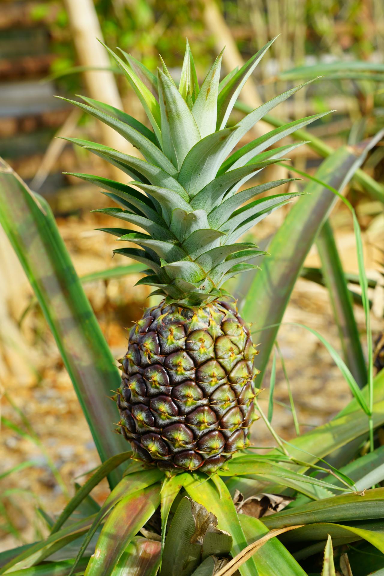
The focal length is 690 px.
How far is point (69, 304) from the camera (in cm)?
65.8
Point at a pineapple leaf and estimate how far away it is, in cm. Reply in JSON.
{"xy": [130, 137], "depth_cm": 50.6}
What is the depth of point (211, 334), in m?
0.53
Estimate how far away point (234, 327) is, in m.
0.54
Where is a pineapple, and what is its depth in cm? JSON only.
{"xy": [188, 257], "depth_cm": 54.1}
